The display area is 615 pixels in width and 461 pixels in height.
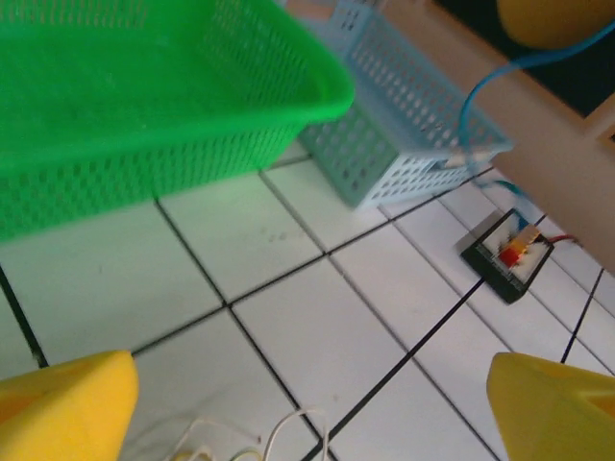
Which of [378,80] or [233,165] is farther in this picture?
[378,80]

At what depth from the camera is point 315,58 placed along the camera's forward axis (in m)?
0.32

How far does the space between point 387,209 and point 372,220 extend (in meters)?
0.03

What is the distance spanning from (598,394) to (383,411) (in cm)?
19.5

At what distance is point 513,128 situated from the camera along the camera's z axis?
601 millimetres

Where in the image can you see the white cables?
(272,435)

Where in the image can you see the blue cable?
(471, 97)

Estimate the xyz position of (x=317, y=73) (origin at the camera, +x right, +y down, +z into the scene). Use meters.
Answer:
(0.010, -0.133, 0.316)

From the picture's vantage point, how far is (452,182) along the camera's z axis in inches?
17.60

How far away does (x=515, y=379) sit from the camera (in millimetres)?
83

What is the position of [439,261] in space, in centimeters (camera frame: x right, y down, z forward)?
(13.1, 2.8, 37.0)

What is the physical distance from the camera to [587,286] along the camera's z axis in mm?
464

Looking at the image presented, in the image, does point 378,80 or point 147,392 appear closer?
point 147,392

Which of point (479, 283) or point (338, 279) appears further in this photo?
point (479, 283)

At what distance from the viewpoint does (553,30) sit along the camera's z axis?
535 millimetres

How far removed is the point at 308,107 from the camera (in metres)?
0.25

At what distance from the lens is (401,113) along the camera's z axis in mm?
519

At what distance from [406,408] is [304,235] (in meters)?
0.15

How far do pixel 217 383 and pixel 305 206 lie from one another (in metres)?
0.17
